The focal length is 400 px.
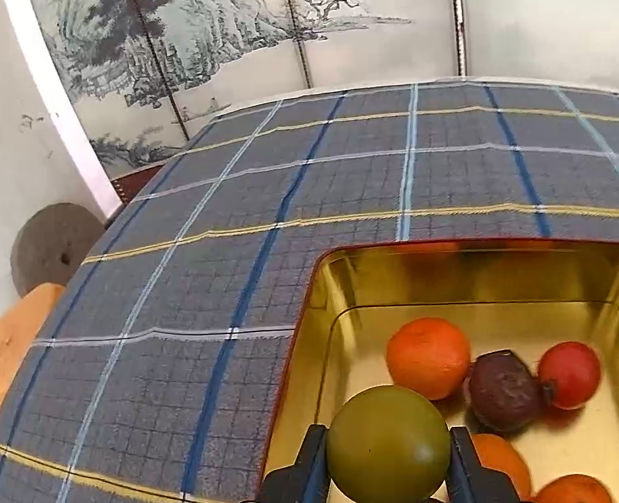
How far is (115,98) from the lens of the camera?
51.81 inches

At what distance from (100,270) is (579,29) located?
3.256 ft

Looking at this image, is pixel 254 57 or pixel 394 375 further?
pixel 254 57

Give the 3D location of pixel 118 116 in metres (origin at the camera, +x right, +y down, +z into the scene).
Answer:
(-0.759, -0.554, 1.368)

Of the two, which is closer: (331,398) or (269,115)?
(331,398)

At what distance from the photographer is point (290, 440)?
5.66 inches

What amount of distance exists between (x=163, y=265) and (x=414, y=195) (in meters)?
0.220

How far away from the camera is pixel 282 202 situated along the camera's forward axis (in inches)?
13.84

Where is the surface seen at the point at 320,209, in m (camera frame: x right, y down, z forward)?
(0.009, -0.034, 0.326)

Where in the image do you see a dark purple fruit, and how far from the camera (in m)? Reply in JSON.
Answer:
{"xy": [503, 391], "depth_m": 0.142}

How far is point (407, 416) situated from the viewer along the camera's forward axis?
90 millimetres

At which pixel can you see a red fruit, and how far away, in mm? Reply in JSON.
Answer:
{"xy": [571, 374], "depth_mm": 137}

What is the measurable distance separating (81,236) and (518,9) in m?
1.614

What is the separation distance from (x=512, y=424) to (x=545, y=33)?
0.907 m

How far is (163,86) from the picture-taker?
49.49 inches

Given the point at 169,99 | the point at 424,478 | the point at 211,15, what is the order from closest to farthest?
1. the point at 424,478
2. the point at 211,15
3. the point at 169,99

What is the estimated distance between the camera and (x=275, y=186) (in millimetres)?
380

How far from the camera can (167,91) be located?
1.266m

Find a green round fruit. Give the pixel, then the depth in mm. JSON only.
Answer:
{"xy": [387, 447], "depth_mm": 85}

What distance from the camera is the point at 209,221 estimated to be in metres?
0.365
